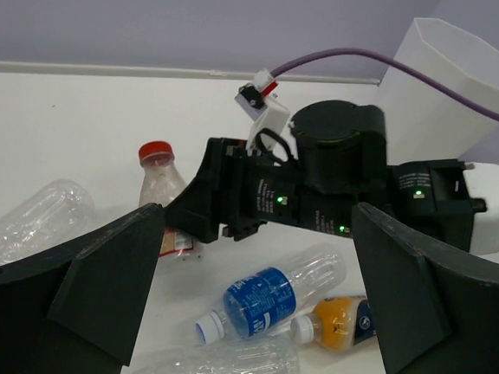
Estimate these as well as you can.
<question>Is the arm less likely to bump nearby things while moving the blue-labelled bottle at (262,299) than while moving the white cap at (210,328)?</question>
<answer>no</answer>
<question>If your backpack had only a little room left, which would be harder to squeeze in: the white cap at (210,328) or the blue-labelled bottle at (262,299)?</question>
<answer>the blue-labelled bottle</answer>
